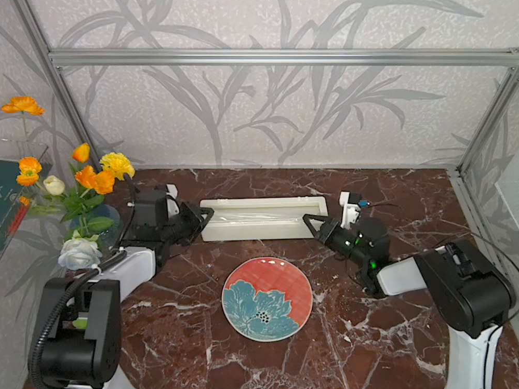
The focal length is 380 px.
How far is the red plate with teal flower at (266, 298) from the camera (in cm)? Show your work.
True size ≈ 20.8 cm
Edge pixels: (247, 261), (286, 336)
Apparent size = √((286 - 247)² + (336 - 261)²) = 85 px
Distance from the camera = focal length × true size / apparent size = 380 × 20.8 / 85 = 93.0 cm
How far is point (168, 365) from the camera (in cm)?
84.8
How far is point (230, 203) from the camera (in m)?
1.058
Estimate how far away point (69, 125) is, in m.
1.095
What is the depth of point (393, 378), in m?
0.832
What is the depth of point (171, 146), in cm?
120.5
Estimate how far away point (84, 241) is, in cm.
71.5
